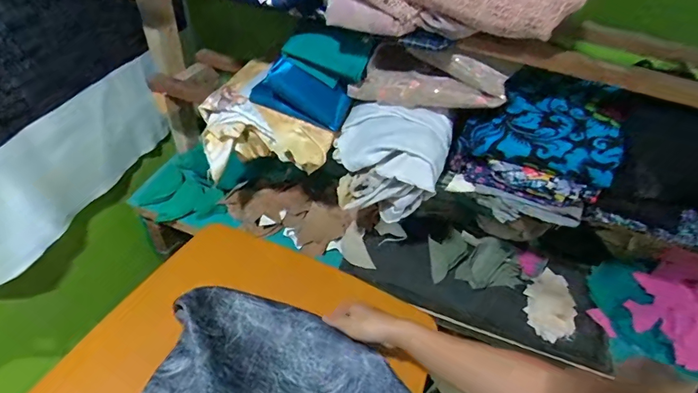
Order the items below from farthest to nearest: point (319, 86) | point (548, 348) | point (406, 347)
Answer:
point (548, 348)
point (319, 86)
point (406, 347)

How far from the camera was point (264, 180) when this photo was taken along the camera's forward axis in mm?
1035

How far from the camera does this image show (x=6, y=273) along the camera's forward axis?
796mm

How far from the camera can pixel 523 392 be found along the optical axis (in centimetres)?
42.2

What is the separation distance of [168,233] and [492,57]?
85.0cm

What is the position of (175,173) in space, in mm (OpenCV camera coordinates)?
(-421, -55, 1034)

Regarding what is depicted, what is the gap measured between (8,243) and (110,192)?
268 mm

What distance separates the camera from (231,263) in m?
0.779

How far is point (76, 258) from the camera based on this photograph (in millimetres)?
1004

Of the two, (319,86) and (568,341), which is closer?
(319,86)

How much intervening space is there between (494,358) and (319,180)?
2.195ft

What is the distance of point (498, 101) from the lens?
638mm

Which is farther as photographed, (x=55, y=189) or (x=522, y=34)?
(x=55, y=189)

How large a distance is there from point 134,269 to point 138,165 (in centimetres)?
26.9

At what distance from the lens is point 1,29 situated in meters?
0.657

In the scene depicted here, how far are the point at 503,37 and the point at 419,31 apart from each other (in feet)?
0.369

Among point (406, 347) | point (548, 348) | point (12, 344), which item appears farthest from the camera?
point (12, 344)

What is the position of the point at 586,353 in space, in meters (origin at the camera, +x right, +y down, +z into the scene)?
(0.444, 0.293, 0.794)

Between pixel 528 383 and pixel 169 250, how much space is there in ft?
3.066

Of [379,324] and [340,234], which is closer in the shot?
[379,324]

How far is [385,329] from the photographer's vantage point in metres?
0.545

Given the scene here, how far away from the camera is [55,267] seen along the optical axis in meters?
0.968

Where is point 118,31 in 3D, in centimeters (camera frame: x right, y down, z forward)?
(-44.9, -32.2, 83.0)
